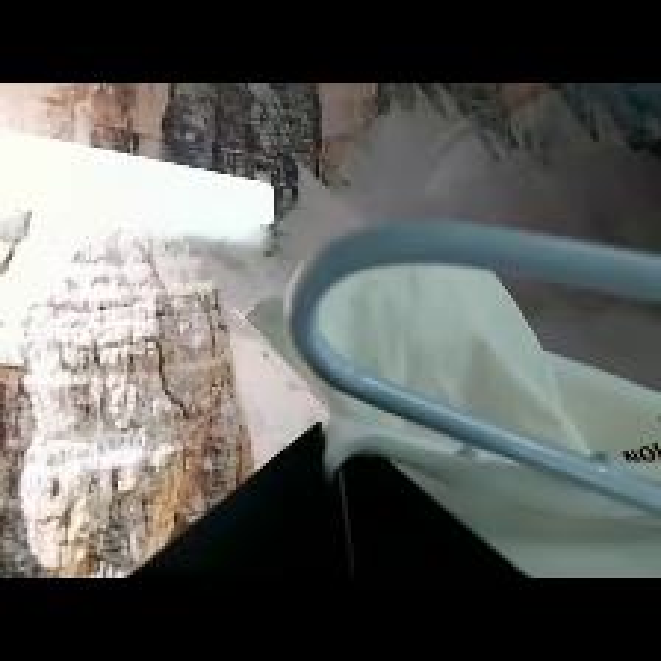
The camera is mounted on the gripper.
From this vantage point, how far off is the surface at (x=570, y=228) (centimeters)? 66.3 centimeters.
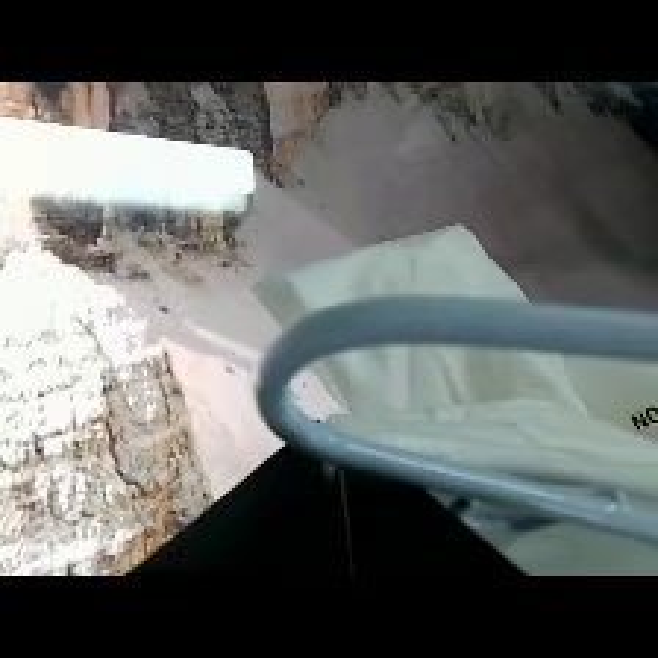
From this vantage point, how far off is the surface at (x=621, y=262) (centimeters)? 72.0 centimeters.
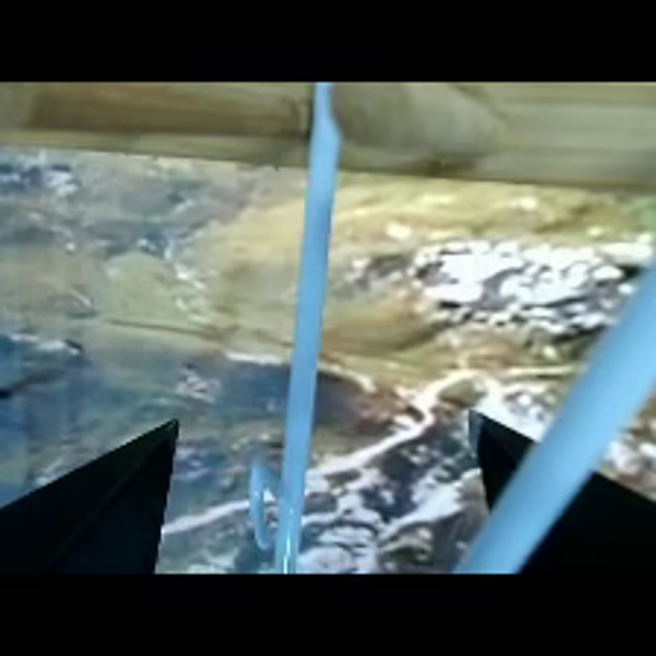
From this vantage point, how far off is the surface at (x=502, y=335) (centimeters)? 17.4 centimeters.
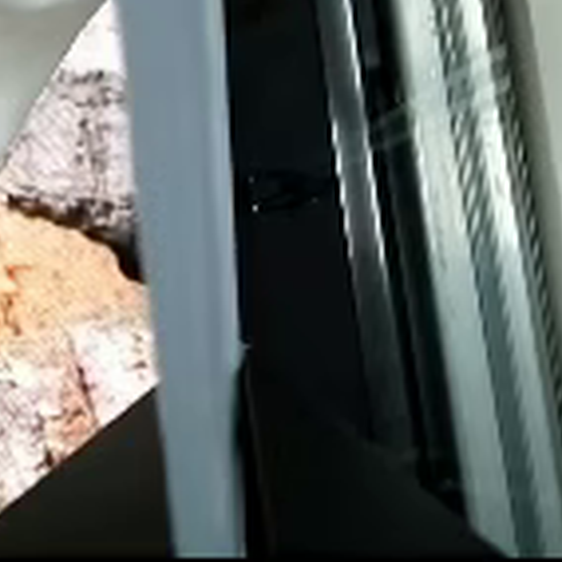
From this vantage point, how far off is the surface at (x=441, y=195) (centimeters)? 31.9 centimeters.
